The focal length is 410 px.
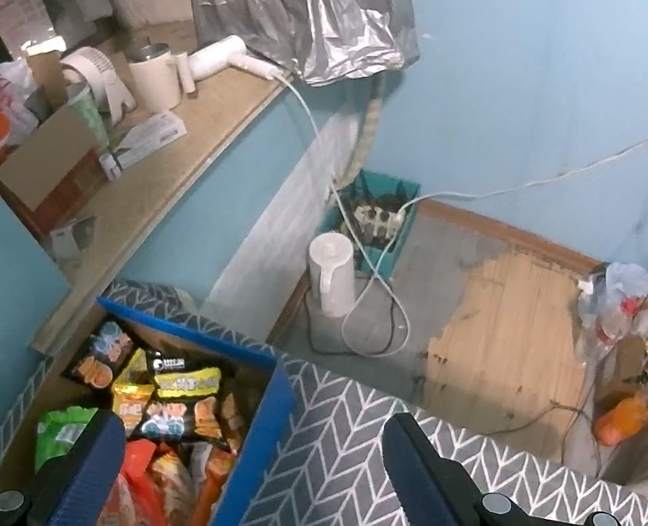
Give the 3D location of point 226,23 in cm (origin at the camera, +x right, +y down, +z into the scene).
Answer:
(-20.7, -58.7, 86.6)

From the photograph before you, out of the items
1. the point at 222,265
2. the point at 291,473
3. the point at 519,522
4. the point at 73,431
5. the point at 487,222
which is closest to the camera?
the point at 519,522

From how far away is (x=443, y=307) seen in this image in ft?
4.221

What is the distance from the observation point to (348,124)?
4.348ft

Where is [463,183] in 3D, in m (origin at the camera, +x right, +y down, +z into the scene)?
(0.483, -0.277, 1.355)

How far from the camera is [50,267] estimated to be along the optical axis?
457 millimetres

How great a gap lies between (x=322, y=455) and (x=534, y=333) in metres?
1.067

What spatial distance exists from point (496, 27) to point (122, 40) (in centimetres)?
122.8

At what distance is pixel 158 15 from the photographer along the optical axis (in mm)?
1248

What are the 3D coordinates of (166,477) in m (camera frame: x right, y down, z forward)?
(-0.127, 0.178, 0.292)

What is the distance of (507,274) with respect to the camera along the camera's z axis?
4.417 feet

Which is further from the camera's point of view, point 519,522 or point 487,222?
point 487,222

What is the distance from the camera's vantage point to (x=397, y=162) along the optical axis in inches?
55.59

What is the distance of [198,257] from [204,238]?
40 millimetres

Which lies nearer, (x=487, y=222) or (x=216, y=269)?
(x=216, y=269)

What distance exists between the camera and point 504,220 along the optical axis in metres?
1.381

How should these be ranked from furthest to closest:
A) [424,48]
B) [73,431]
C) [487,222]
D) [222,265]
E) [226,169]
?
[487,222], [424,48], [222,265], [226,169], [73,431]

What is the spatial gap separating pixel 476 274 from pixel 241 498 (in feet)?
3.931

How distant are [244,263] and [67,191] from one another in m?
0.472

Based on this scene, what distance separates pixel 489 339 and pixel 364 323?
1.319 feet

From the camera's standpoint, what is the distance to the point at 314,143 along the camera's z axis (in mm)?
1144

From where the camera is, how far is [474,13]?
2.950 ft

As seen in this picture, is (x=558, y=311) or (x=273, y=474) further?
(x=558, y=311)
